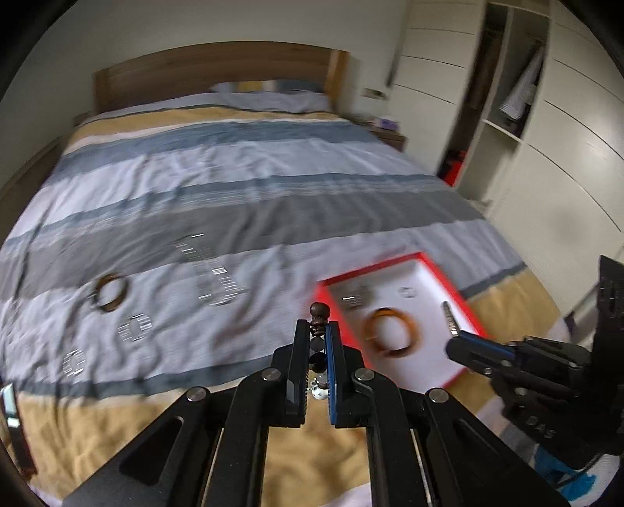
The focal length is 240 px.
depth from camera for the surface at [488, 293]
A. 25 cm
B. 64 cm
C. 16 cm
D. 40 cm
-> D. 40 cm
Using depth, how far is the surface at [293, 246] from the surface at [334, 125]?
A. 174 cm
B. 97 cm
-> B. 97 cm
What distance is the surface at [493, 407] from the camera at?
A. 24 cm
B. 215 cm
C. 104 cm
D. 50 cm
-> A. 24 cm
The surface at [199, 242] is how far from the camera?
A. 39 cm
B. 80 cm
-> A. 39 cm
